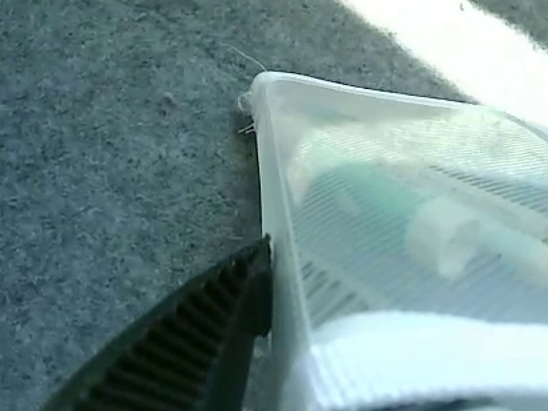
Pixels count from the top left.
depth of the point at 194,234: 0.270 meters
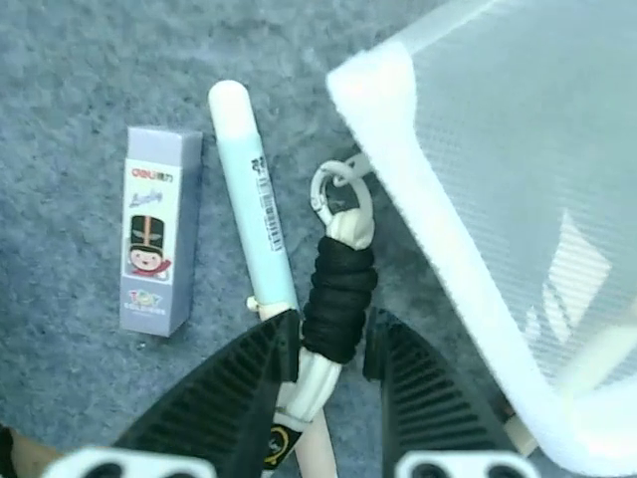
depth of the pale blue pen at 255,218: 0.124 meters
